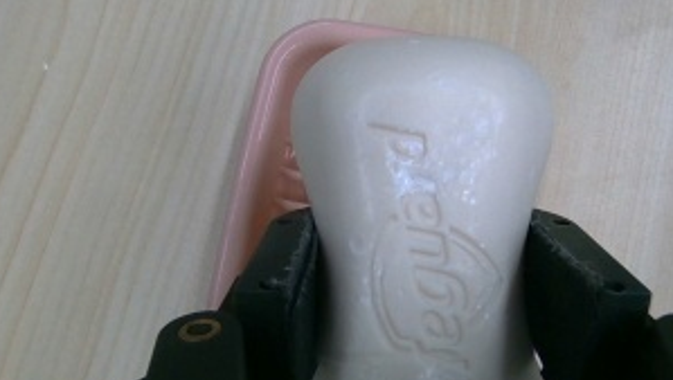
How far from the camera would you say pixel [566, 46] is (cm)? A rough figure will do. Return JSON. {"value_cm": 17}
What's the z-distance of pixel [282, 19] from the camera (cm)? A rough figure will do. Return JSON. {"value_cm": 19}
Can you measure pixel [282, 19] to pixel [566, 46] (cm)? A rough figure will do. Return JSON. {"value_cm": 10}
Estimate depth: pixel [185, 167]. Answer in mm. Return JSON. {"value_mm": 181}
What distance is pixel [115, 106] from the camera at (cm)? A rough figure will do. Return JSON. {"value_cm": 19}
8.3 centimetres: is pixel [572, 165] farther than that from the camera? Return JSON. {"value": true}
